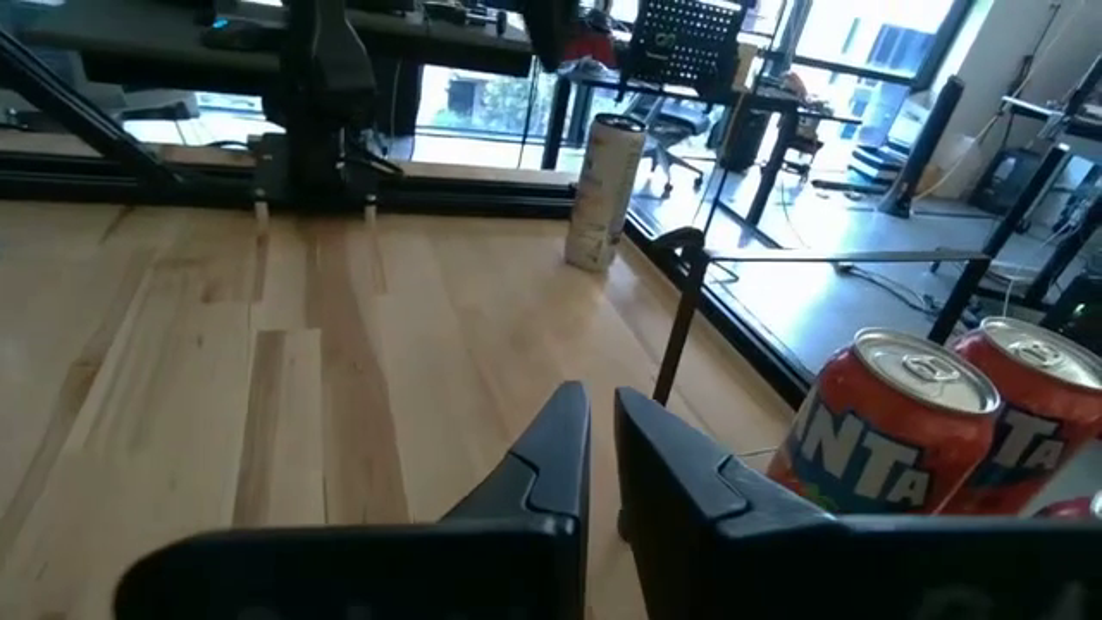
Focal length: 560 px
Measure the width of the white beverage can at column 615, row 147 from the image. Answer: About 5.5 cm, judging by the image.
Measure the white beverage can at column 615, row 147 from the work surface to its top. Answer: I'd say 15.2 cm.
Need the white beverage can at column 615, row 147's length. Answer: My estimate is 16.0 cm.
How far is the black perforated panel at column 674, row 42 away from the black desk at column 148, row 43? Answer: That's roughly 199.0 cm.
